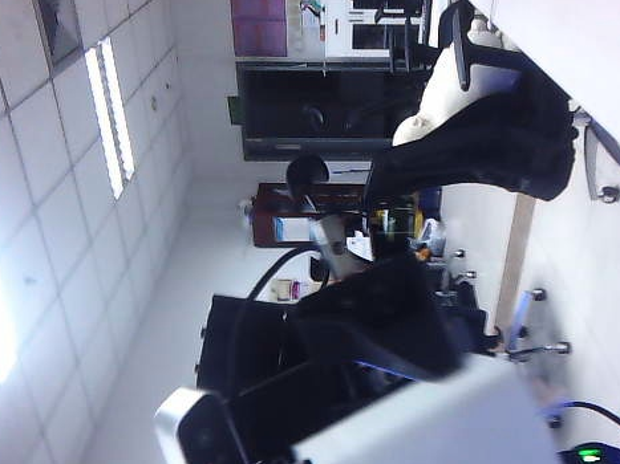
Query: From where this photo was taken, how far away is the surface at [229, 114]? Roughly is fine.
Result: 633 cm
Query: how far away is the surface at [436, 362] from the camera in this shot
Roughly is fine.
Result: 21 cm
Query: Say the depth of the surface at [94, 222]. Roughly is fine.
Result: 434 cm
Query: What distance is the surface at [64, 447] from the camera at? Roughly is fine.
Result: 396 cm
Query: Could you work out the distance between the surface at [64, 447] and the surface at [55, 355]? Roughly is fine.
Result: 63 cm
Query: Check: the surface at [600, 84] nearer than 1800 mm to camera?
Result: yes
